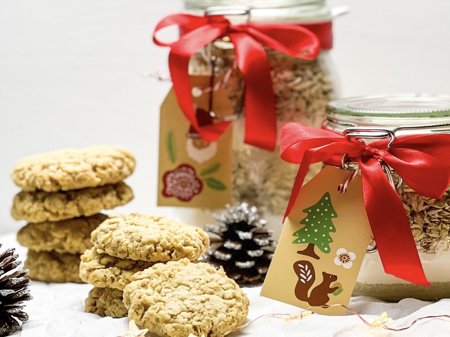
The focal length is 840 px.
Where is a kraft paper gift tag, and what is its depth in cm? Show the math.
Pixel: (320, 245)
Endpoints: (301, 307), (344, 171)
Size in the image = √((344 - 301)² + (307 - 171)²) = 143 px
Real size ≈ 8.6 cm
Depth = focal length × real size / size in the image = 840 × 8.6 / 143 = 50.5 cm
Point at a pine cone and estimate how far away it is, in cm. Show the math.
Pixel: (241, 244)
Endpoints: (233, 206), (250, 282)
Size in the image = √((250 - 233)² + (282 - 206)²) = 78 px
Real size ≈ 5.5 cm
Depth = focal length × real size / size in the image = 840 × 5.5 / 78 = 59.2 cm
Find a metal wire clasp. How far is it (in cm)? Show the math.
Pixel: (354, 164)
Endpoints: (368, 127), (368, 252)
Size in the image = 252 - 127 = 125 px
Real size ≈ 7.6 cm
Depth = focal length × real size / size in the image = 840 × 7.6 / 125 = 51.1 cm
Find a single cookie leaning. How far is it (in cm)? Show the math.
Pixel: (74, 169)
Endpoints: (12, 176), (135, 161)
Size in the image = √((135 - 12)² + (176 - 161)²) = 124 px
Real size ≈ 8.6 cm
Depth = focal length × real size / size in the image = 840 × 8.6 / 124 = 58.3 cm
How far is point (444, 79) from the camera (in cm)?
76.2
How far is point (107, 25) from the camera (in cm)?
76.0
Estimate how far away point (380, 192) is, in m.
0.495
